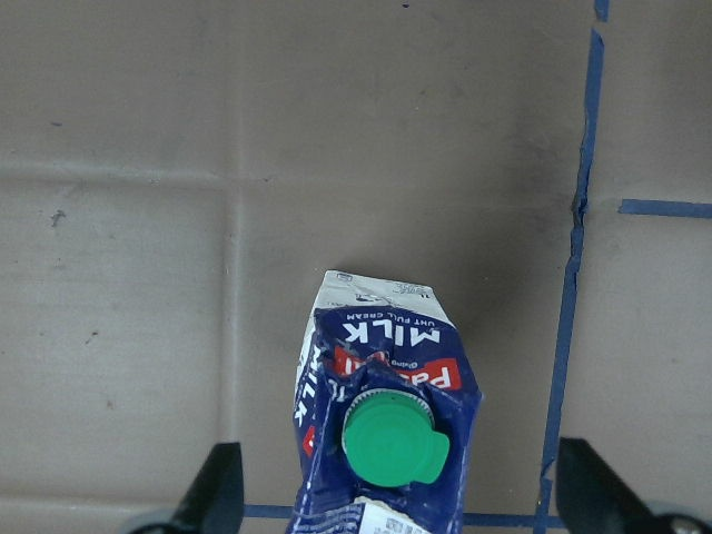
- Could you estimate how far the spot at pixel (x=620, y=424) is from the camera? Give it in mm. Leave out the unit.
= 371
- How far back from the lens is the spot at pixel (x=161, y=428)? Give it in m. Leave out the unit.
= 0.365
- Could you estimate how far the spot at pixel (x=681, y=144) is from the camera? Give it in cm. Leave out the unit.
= 34.2
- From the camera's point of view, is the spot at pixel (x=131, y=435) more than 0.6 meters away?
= No.
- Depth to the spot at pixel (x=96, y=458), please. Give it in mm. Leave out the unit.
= 367
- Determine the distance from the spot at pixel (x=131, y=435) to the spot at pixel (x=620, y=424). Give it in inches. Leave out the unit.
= 13.7
